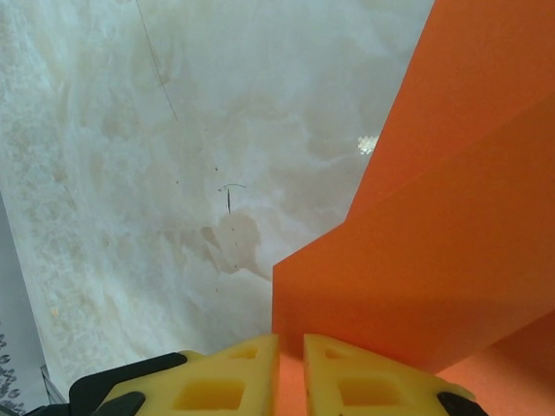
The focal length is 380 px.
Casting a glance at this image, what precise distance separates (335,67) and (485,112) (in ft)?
0.140

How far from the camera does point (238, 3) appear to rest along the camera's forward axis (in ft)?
0.406

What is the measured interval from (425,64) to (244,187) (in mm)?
78

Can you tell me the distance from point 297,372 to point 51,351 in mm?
524

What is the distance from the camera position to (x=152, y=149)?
7.34 inches

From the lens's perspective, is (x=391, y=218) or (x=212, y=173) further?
(x=212, y=173)

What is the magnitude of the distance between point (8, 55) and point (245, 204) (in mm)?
321

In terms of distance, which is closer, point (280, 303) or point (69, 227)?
point (280, 303)

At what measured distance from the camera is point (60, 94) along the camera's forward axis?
0.263m

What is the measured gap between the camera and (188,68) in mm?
151

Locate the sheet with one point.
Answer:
(465, 214)

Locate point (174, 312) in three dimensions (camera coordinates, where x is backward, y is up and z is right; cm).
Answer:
(-21.0, -5.7, -5.6)

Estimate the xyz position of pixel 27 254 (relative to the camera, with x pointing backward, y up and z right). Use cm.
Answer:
(-47.8, -5.8, -30.9)

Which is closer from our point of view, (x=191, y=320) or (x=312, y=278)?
(x=312, y=278)

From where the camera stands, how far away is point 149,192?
198 mm

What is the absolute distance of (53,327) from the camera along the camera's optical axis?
459mm

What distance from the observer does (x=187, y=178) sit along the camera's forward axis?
169 millimetres

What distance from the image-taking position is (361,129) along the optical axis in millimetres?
102
